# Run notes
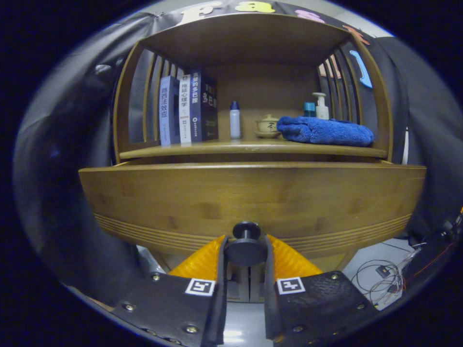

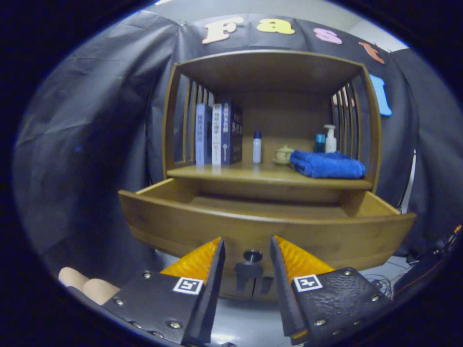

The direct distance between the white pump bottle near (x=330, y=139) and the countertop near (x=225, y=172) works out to 41.5 cm.
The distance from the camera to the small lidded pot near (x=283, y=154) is 53.2 cm.
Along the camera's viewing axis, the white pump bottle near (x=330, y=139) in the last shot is 48.8 cm out.
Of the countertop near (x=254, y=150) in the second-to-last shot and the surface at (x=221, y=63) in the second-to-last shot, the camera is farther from the surface at (x=221, y=63) in the second-to-last shot.
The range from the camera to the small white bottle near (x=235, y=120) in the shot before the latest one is 45.5 cm.
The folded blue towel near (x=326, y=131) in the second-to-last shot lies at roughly 22.2 cm from the camera.
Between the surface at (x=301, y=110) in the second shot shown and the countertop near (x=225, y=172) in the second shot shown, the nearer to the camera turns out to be the countertop near (x=225, y=172) in the second shot shown.
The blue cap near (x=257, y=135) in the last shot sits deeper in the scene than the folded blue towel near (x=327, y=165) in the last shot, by 25.6 cm.
